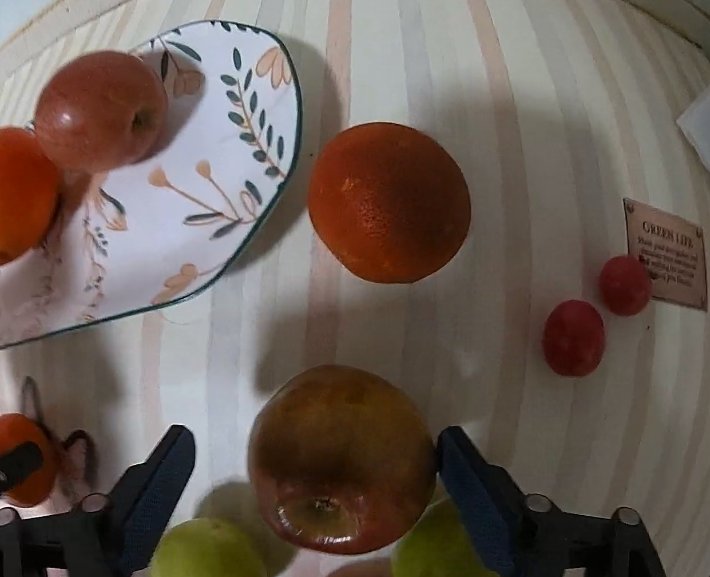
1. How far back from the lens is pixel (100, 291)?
0.141 m.
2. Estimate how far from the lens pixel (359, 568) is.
0.131 m.
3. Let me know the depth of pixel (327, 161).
0.105 m.
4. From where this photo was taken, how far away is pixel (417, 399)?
0.138 m.
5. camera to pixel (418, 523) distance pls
0.108 m.
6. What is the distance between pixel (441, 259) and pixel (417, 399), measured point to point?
0.061 m.
